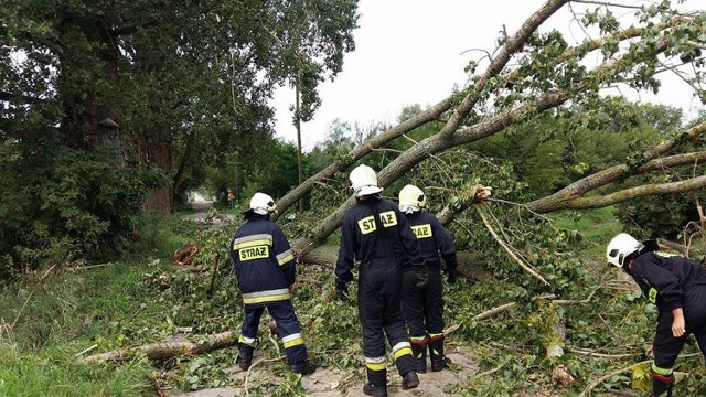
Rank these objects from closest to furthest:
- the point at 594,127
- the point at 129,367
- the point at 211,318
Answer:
the point at 129,367
the point at 594,127
the point at 211,318

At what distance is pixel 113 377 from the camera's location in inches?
147

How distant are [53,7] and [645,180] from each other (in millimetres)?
10100

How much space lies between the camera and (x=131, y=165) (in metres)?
9.66

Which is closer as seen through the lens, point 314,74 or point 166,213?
point 314,74

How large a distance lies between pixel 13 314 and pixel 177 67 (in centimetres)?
457

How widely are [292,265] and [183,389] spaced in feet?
4.20

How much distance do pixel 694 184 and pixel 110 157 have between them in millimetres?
8282

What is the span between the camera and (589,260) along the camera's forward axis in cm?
645

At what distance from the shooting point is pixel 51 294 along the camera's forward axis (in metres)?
6.30

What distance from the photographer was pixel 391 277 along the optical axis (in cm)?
379

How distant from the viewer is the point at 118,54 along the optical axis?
32.0ft

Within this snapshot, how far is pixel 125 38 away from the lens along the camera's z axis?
10219 millimetres

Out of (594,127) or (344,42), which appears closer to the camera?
(594,127)

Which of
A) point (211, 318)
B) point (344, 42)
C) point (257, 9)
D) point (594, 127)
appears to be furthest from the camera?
point (344, 42)

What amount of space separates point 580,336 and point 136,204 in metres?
7.50

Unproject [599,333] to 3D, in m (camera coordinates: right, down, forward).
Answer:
(2.15, 1.18, 4.61)

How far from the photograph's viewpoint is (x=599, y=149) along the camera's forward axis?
812 inches

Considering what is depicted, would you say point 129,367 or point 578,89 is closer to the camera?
point 129,367

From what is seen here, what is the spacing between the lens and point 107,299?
687 cm

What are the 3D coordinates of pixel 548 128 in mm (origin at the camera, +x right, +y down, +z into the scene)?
(2087, -747, 5637)

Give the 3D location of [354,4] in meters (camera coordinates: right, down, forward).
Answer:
(0.04, -4.75, 12.97)

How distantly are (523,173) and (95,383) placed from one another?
10673mm
